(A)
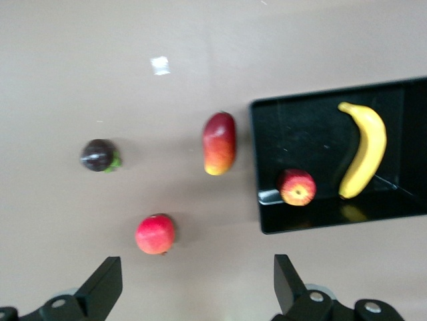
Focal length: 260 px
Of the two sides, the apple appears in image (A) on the right.
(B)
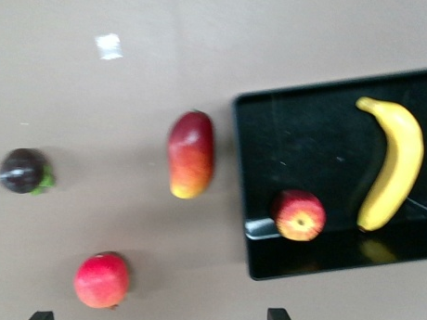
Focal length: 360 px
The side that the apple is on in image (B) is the right.
